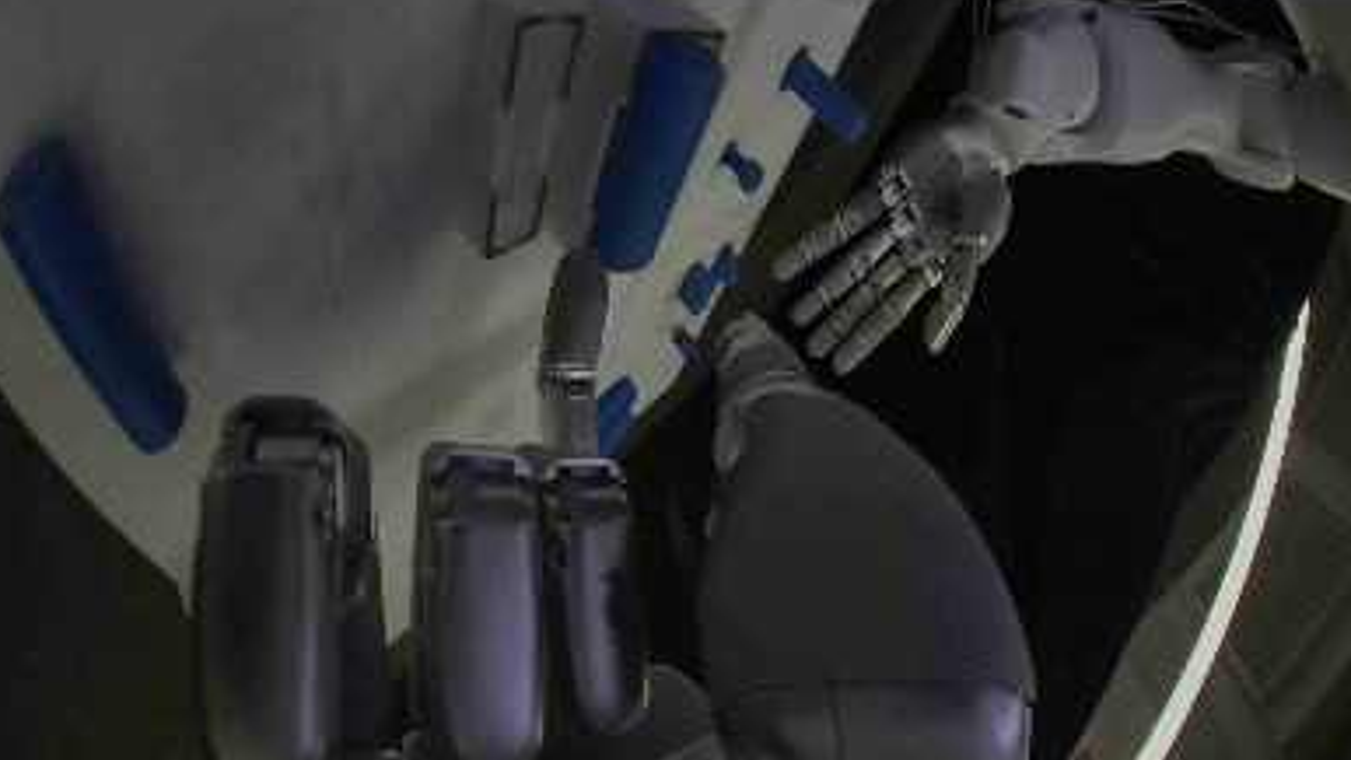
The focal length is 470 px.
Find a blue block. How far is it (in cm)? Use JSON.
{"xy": [656, 138], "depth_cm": 11.4}
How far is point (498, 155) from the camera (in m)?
0.101
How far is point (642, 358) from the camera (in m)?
0.346
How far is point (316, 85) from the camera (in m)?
0.066
